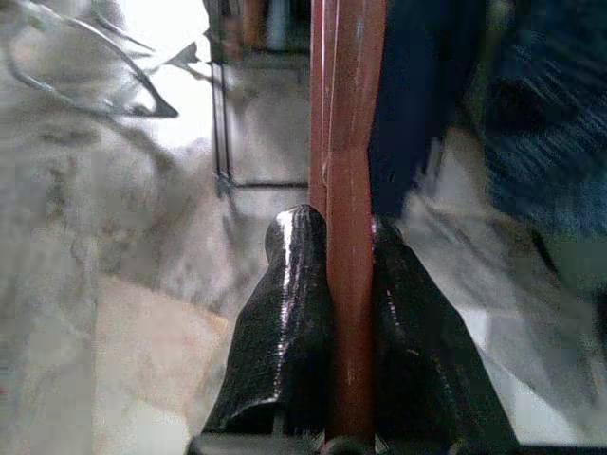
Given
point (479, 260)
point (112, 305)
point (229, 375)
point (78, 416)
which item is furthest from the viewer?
point (479, 260)

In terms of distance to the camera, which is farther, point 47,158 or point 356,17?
point 47,158

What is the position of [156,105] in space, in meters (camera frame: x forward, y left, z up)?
(1.131, 0.436, 0.350)

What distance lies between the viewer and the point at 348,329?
0.063 m

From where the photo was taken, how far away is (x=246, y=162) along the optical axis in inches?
43.94

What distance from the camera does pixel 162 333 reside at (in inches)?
31.01

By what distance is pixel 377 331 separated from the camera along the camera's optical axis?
0.061 meters

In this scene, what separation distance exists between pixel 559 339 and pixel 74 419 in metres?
0.983

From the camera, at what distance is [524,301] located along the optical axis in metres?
0.893

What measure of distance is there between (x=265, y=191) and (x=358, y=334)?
995 mm

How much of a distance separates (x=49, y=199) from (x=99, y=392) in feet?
1.747

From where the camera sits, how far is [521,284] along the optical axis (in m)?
0.919

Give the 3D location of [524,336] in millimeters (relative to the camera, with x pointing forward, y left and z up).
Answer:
(845, -483, -246)

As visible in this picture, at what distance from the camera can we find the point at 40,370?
731 mm

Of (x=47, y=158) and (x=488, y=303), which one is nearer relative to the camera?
(x=488, y=303)

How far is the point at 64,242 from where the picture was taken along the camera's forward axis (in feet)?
2.969

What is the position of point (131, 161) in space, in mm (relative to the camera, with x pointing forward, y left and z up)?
(1081, 486, 177)

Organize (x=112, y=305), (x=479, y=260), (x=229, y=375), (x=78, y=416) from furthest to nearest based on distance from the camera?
(x=479, y=260) → (x=112, y=305) → (x=78, y=416) → (x=229, y=375)

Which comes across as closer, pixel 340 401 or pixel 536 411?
pixel 340 401

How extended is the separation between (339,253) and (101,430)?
31.10 inches

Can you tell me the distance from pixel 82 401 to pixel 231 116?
0.883 meters

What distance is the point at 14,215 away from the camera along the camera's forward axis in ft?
3.083

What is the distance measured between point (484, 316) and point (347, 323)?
913 millimetres
